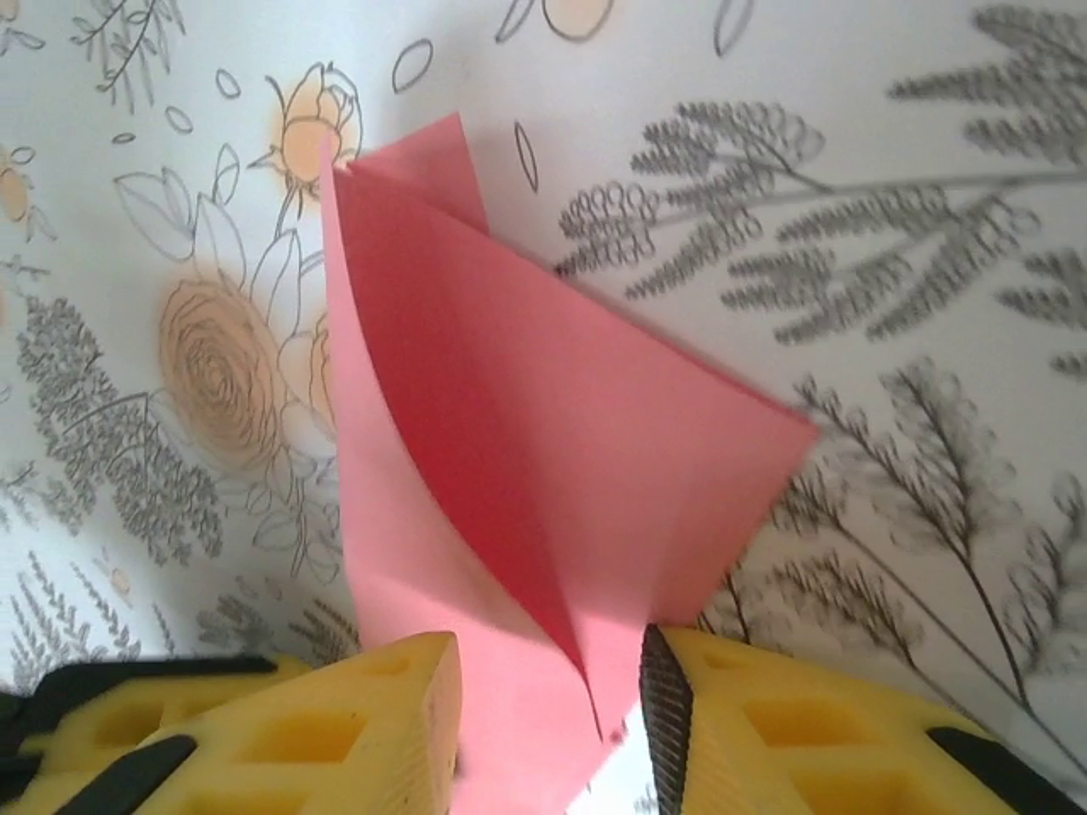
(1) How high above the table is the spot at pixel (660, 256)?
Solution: 0 mm
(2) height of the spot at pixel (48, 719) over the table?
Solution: 43 mm
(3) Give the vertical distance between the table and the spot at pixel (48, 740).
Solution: 45 mm
